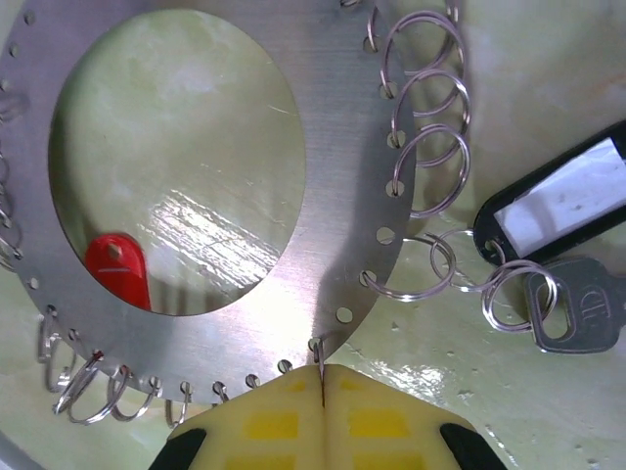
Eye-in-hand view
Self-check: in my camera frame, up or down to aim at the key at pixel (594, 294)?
Up.

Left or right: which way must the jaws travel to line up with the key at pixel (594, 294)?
Right.

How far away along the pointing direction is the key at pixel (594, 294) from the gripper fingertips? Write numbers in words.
One centimetre.

